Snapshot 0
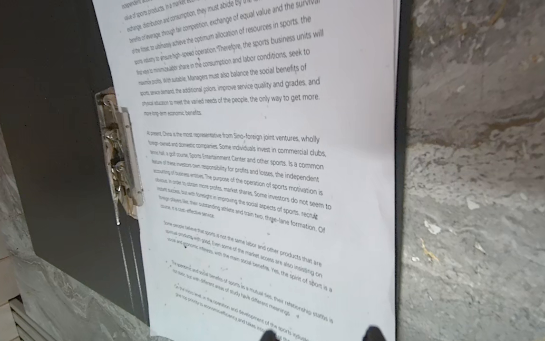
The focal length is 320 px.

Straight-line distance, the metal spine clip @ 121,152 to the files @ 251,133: 13.9 centimeters.
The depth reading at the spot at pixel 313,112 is 15.2 centimeters.
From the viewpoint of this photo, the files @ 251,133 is 18.0 centimeters away.
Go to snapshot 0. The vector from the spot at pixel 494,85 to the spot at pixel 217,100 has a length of 14.1 centimeters.
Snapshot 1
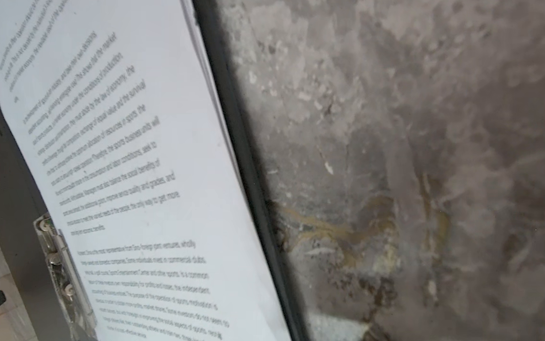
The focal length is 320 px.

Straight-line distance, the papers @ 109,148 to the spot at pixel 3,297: 44.6 centimeters.
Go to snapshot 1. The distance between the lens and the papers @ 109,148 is 15.1 centimeters.
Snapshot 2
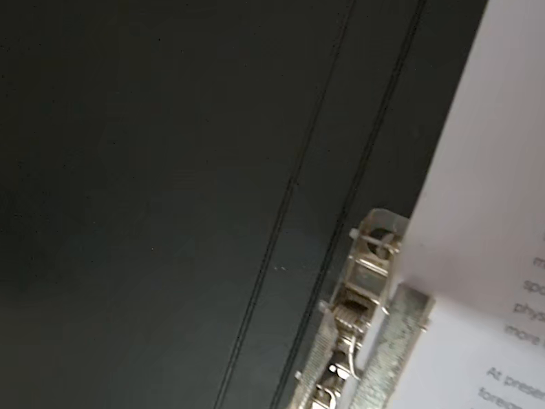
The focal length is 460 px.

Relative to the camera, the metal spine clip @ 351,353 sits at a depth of 14.9 centimeters.
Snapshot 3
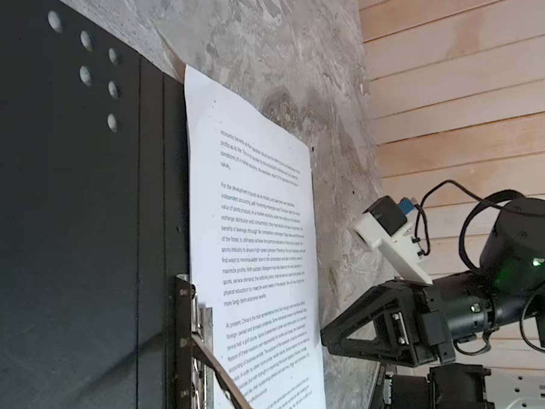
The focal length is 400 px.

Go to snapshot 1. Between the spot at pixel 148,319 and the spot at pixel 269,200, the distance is 11.8 centimeters.
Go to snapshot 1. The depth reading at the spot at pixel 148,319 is 17.6 centimeters.
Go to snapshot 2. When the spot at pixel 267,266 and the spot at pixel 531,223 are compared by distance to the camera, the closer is the spot at pixel 531,223.
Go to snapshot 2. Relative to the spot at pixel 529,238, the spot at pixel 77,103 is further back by 5.2 centimeters.
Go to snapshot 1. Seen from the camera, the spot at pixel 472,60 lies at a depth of 5.7 centimeters.
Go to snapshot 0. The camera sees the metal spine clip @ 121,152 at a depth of 27.1 centimeters.
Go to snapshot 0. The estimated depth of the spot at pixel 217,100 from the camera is 19.1 centimeters.
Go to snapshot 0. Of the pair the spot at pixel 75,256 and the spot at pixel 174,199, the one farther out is the spot at pixel 75,256.
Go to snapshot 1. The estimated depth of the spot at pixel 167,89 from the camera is 11.4 centimeters.
